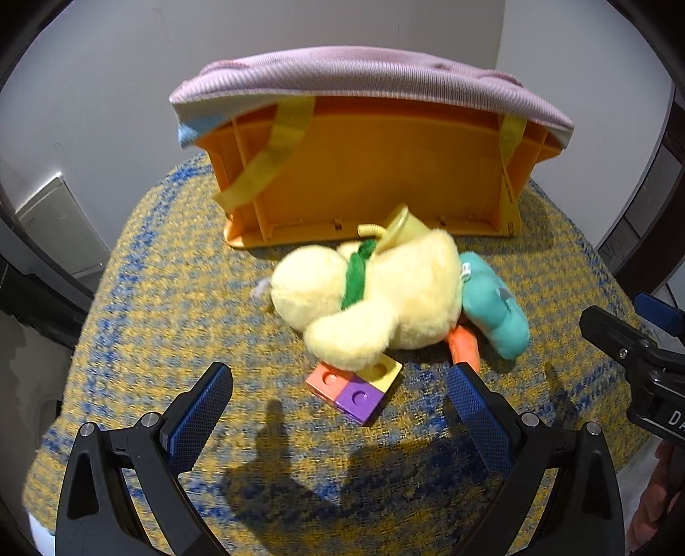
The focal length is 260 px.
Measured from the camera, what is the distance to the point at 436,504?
10.9 cm

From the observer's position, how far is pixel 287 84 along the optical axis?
3.90 inches

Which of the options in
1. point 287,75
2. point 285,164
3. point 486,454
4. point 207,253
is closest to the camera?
point 486,454

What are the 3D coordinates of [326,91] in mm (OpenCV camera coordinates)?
(-8, -99, 104)

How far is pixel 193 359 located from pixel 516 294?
0.261 meters

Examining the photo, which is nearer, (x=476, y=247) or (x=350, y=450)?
(x=350, y=450)

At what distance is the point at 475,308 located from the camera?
0.426ft

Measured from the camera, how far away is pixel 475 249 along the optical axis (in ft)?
0.710

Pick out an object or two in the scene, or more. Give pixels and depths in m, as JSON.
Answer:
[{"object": "yellow cup-like toy", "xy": [401, 227], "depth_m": 0.169}, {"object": "teal flower-shaped plush", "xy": [492, 308], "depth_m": 0.126}, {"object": "yellow-and-blue checked cloth", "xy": [171, 300], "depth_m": 0.183}, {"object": "pale yellow plush duck", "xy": [376, 294], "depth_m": 0.136}, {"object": "orange crate", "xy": [368, 171], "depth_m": 0.173}]

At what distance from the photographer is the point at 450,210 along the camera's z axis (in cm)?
21.3

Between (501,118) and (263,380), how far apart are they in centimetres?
22.8

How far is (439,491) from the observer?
0.373 ft

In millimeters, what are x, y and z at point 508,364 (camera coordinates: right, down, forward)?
(122, 54, 159)

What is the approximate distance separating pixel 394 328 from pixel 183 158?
1.542 ft

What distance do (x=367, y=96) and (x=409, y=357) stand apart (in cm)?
16.3

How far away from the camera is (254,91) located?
9.9cm

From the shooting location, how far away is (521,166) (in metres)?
0.153

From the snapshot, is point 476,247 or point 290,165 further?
point 476,247
